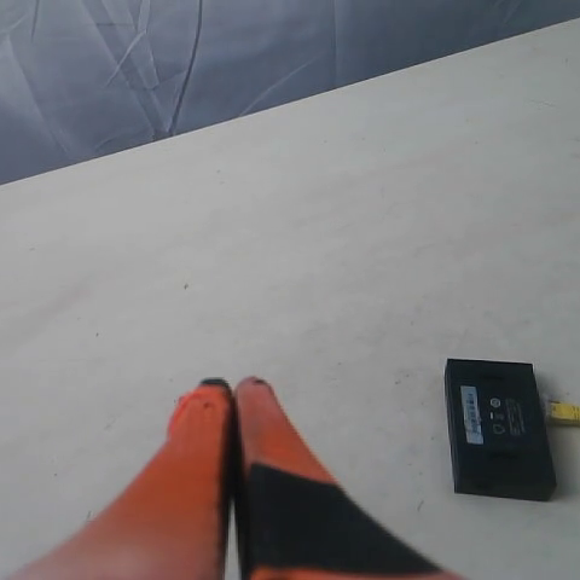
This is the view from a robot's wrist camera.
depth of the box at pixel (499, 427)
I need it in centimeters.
Approx. 36.5 cm.

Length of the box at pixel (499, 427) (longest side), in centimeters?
Approx. 8.4 cm.

